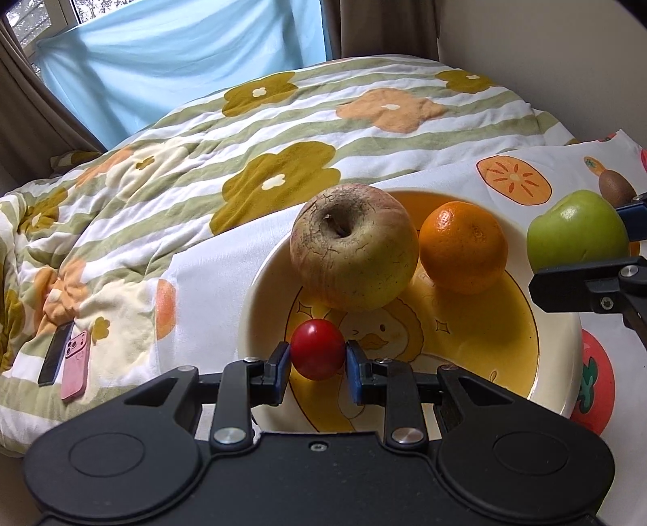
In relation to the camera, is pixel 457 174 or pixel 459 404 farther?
pixel 457 174

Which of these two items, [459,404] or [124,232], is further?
[124,232]

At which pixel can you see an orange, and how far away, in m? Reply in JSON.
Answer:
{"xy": [462, 247], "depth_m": 0.152}

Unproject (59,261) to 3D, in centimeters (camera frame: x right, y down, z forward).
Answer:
(-70.3, -5.5, 59.1)

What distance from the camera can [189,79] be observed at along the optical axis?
3.420 ft

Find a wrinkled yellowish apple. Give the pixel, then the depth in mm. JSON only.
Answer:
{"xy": [352, 245], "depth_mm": 143}

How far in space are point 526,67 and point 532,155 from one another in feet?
2.984

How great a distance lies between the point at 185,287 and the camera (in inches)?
8.95

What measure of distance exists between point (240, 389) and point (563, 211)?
0.137m

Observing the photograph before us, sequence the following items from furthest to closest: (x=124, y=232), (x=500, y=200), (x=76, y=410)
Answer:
(x=124, y=232) > (x=76, y=410) > (x=500, y=200)

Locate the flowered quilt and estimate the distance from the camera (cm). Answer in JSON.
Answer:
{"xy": [243, 134], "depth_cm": 73.4}

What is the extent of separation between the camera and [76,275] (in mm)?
549

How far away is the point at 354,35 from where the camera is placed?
3.294ft

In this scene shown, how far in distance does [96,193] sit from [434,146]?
913mm

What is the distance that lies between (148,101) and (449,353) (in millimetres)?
1500

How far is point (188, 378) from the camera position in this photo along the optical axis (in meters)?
0.089

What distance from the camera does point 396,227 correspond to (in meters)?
0.145

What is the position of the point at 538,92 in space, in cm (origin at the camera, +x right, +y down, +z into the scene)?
(79.2, -68.0, 70.6)

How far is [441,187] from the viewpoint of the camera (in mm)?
250

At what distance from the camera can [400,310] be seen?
0.182 metres

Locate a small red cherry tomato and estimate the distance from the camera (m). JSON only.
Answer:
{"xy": [318, 349], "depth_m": 0.138}

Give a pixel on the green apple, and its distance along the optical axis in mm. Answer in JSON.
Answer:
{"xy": [576, 235], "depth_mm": 82}
